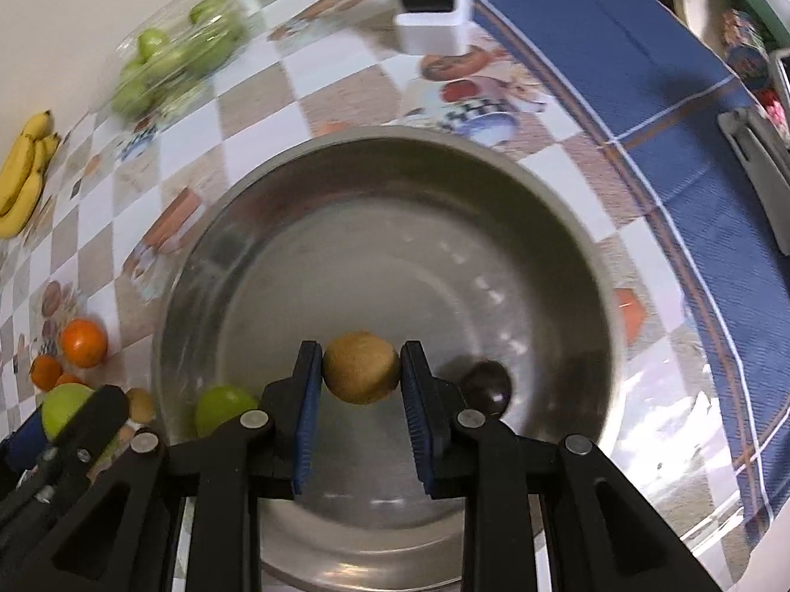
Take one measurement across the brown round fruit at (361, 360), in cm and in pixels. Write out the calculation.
Real size ≈ 2.5 cm
Edges: (361, 331), (361, 404)
Apparent size = 404 − 331 = 73 px
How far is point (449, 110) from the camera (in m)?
0.203
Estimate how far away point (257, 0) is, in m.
0.323
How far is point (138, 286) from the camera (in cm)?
23.8
